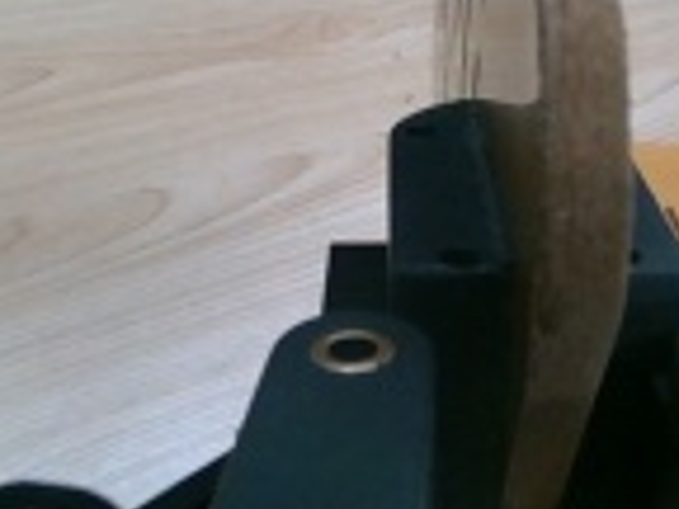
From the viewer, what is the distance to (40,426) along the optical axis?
10.44 inches

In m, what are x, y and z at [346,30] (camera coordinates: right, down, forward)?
(0.003, -0.085, 0.379)

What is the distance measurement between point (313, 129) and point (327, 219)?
1.52 inches

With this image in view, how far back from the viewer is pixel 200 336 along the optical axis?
11.38 inches

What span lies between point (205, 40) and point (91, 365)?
0.14 meters

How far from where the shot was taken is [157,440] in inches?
10.58

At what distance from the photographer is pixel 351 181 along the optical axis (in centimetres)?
33.4

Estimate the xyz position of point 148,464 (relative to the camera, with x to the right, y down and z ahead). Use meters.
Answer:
(-0.047, 0.051, 0.265)

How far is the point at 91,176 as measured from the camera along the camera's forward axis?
31.6 cm

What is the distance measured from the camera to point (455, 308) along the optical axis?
0.264 ft

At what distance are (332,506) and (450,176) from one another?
4.2cm

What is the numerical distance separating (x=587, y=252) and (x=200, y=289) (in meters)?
0.24

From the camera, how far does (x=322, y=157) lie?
338 mm

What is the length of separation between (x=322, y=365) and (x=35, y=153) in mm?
262

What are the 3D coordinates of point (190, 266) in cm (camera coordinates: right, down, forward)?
(-4.3, 0.3, 30.3)

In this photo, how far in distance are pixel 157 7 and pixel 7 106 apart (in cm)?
7.2

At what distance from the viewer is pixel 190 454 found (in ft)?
0.88

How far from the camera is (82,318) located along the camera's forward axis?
28.5 centimetres
